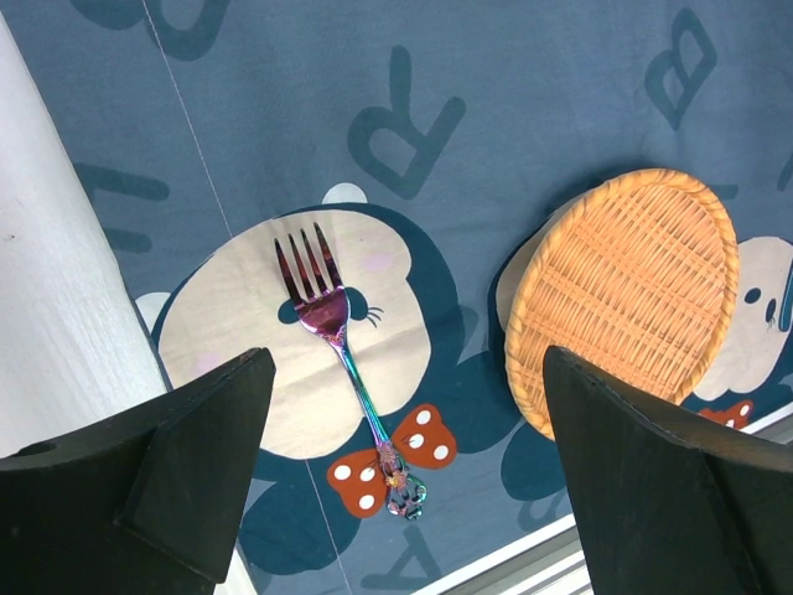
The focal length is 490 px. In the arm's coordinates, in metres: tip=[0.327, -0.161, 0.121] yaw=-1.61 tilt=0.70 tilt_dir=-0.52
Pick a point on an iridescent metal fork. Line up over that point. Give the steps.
Iridescent metal fork: pixel (335, 325)
Spot straight below the gripper: (333, 288)
Offset right in the picture ≈ 0.000 m
Offset up in the picture ≈ -0.019 m
Picture right, in the arm's axes = (cos(yaw), sin(yaw)) = (cos(-1.61), sin(-1.61)) = (-0.039, -0.999)
Picture up, in the arm's axes = (-sin(yaw), cos(yaw)) = (0.999, -0.039)
Move = offset right * picture right + offset up * picture up = 0.000 * (-0.039, -0.999) + (-0.019) * (0.999, -0.039) = (-0.019, 0.001) m
New position = tip + move = (0.327, -0.161) + (-0.019, 0.001) = (0.308, -0.160) m
Length of the move = sqrt((-0.019)^2 + 0.001^2) = 0.019 m
Already lined up (within 0.02 m)? 0.019 < 0.02, so yes
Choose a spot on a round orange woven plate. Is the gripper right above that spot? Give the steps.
Round orange woven plate: pixel (626, 298)
Spot straight below the gripper: (333, 288)
Offset right in the picture ≈ 0.187 m
Offset up in the picture ≈ -0.023 m
Picture right, in the arm's axes = (cos(yaw), sin(yaw)) = (cos(-1.61), sin(-1.61)) = (-0.039, -0.999)
Picture up, in the arm's axes = (-sin(yaw), cos(yaw)) = (0.999, -0.039)
Move = offset right * picture right + offset up * picture up = 0.187 * (-0.039, -0.999) + (-0.023) * (0.999, -0.039) = (-0.030, -0.186) m
New position = tip + move = (0.327, -0.161) + (-0.030, -0.186) = (0.297, -0.347) m
Length of the move = sqrt((-0.030)^2 + (-0.186)^2) = 0.188 m
Lined up (within 0.02 m)? 0.188 >= 0.02, so no
